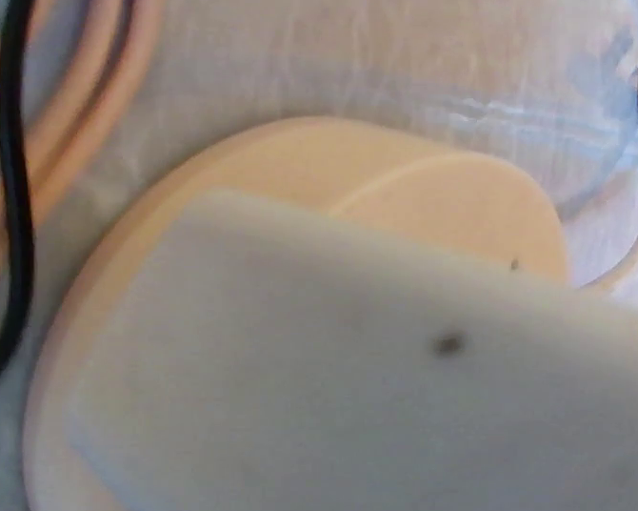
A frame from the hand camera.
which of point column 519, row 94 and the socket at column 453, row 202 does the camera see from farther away Point column 519, row 94
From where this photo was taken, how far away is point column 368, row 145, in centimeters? 8.6 cm
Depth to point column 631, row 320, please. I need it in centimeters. 4.4 cm
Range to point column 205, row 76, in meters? 0.084 m
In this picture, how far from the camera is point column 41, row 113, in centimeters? 6.8 cm
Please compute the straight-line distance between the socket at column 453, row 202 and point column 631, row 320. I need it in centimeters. 4.5 cm
